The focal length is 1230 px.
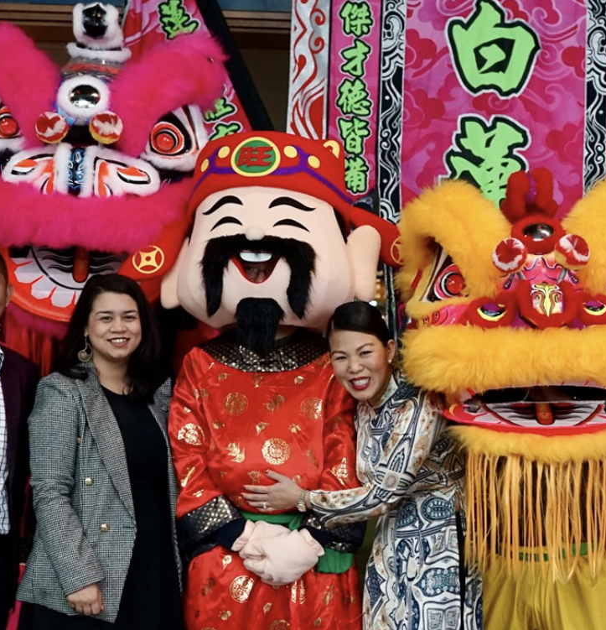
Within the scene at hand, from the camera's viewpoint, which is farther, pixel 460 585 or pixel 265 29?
pixel 265 29

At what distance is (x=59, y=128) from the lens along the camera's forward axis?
308cm

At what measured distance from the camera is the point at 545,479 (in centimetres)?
255

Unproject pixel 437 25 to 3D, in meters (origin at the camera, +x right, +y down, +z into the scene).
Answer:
(0.39, -0.83, 3.57)

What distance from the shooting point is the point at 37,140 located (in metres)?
3.15

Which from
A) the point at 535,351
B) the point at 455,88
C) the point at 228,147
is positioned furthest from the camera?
the point at 455,88

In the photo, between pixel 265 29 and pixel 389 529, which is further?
pixel 265 29

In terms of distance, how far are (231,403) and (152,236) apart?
1.71 ft

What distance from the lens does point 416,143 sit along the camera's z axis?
3.53 meters

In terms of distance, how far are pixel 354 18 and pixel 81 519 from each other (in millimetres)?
1770

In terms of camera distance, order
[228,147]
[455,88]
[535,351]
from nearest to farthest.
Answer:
[535,351], [228,147], [455,88]

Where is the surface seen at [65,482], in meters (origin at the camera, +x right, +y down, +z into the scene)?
(-0.49, 0.34, 2.53)

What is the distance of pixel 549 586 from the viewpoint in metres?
2.68

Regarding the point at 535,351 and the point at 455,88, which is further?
the point at 455,88

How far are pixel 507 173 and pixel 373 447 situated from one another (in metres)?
1.21

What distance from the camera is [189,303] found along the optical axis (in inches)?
111

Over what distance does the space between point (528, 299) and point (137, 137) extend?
3.78 feet

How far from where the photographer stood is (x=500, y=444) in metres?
2.53

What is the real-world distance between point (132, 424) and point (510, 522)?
83cm

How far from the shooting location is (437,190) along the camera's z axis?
9.15 feet

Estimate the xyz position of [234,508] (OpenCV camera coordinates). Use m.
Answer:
(-0.15, 0.42, 2.69)

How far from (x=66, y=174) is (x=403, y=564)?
1.28m

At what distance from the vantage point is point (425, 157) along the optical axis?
3.52m
